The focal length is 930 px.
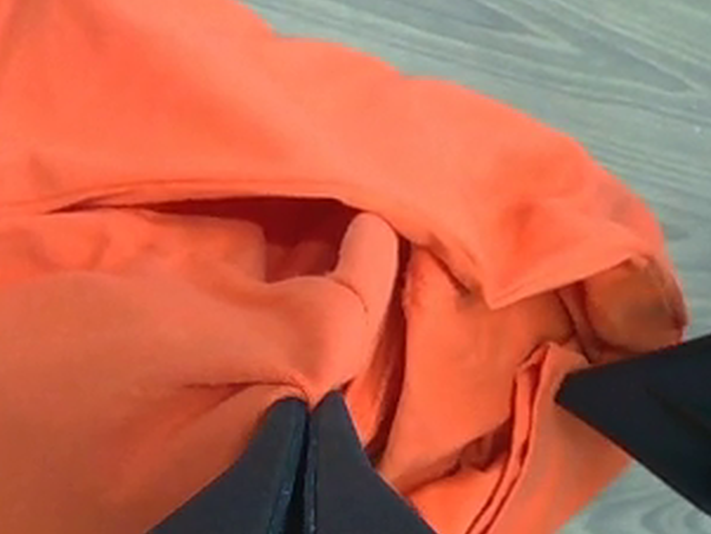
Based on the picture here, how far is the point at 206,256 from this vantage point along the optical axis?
0.922 ft

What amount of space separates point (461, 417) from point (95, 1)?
0.591ft

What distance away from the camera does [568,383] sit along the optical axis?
341 mm

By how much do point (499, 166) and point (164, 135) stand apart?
4.85 inches

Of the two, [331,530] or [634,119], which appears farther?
[634,119]

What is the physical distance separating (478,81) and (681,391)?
15.0cm

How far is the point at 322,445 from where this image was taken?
0.12 metres

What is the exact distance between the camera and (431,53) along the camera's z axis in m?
0.37

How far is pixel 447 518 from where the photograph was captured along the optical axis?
0.32 metres

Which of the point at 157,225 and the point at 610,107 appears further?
the point at 610,107

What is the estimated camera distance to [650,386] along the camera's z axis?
0.32m

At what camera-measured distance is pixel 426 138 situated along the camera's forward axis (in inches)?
12.62

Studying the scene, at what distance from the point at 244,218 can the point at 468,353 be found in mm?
94

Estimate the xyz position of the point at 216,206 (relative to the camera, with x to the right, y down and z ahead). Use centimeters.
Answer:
(-4.3, -1.8, 28.8)

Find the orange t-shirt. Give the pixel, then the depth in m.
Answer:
[109, 194], 0.264 m

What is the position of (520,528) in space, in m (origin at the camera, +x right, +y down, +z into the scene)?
(0.061, 0.097, 0.339)

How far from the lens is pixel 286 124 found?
0.28 m

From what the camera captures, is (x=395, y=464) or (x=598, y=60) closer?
(x=395, y=464)
